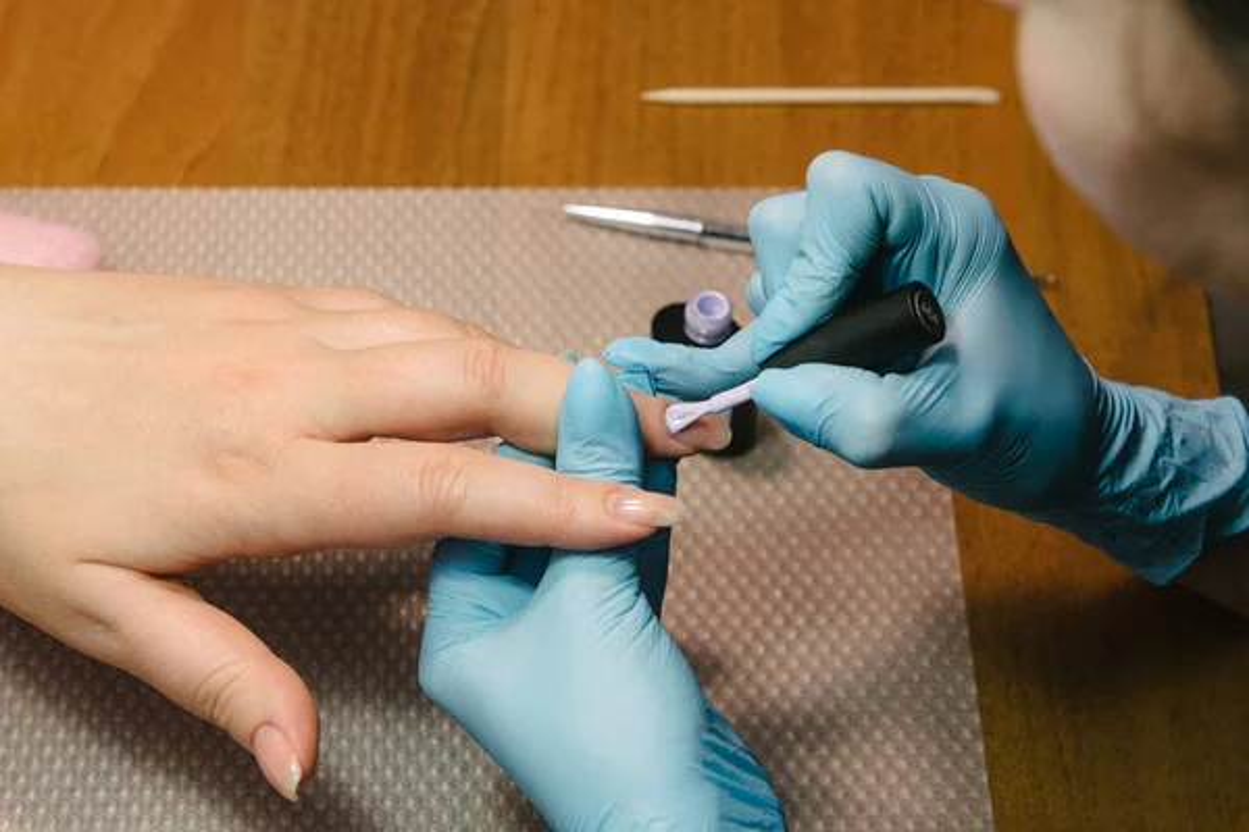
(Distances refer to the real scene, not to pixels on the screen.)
Question: I want to know how far point (1102, 708) is from point (288, 242).
Answer: 23cm

Question: Is it more than 60cm from the camera to the nail polish brush near (844, 346)? Write 1 for yes and 0 for no.
Answer: 0

Question: Would point (746, 111) be farther from the viewpoint than point (1102, 708)? Write 1 for yes and 0 for no.
Answer: 1

Question: Between the nail polish bottle near (708, 335) and point (746, 111), how far is it?
Answer: 8cm

Question: Point (402, 575) to the nail polish brush near (844, 346), how far?
Answer: 12cm

Question: how far away is the nail polish bottle near (708, 335) from the camera in this shot
Answer: 36cm

